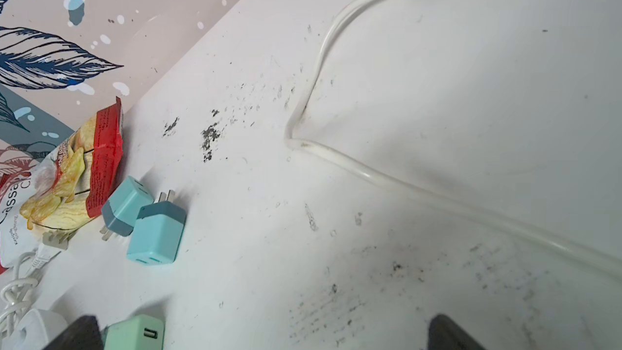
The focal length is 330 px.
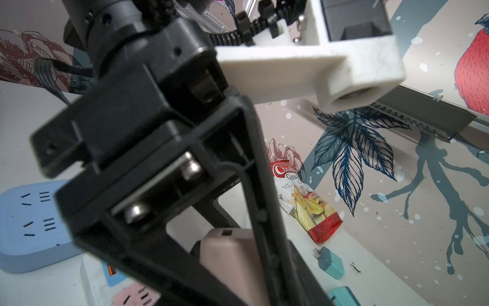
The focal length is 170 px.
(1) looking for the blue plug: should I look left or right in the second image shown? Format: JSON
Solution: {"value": "right"}
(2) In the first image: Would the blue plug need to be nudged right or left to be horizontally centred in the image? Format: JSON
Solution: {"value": "right"}
